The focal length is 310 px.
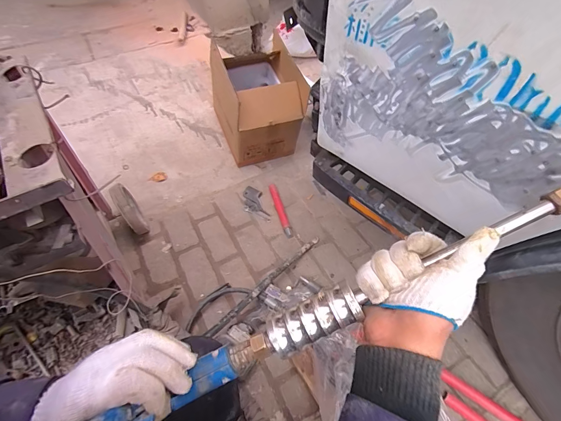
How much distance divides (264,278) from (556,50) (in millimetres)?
759

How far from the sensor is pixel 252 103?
1.059 meters

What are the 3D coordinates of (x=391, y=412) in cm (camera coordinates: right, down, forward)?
(9.1, 16.6, 25.1)

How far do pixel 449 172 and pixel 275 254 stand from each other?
2.216 feet

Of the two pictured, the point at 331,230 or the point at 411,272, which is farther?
the point at 331,230

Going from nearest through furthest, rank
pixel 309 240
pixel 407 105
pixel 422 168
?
1. pixel 407 105
2. pixel 422 168
3. pixel 309 240

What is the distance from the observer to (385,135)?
49.6cm

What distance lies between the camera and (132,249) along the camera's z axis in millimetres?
1059

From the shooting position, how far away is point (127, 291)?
2.208 ft

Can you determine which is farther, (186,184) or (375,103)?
(186,184)

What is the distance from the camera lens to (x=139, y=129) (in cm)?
132.1

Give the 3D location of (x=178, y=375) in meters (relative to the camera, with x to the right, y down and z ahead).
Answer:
(-0.103, 0.166, 0.309)

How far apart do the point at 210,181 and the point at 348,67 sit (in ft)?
2.817

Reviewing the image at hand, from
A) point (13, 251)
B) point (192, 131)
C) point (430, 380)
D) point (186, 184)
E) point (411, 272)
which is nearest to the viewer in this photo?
point (430, 380)

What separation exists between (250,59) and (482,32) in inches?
43.17

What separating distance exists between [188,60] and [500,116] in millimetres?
1536

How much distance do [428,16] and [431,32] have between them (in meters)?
0.017

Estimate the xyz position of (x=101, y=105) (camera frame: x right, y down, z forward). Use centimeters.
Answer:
(-79.9, -46.8, 136.6)

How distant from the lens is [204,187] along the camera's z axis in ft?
3.985

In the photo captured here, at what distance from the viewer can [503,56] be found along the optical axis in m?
0.322

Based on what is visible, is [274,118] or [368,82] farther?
[274,118]

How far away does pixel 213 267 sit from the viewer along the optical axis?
1.002m

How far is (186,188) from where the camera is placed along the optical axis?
120.9 cm
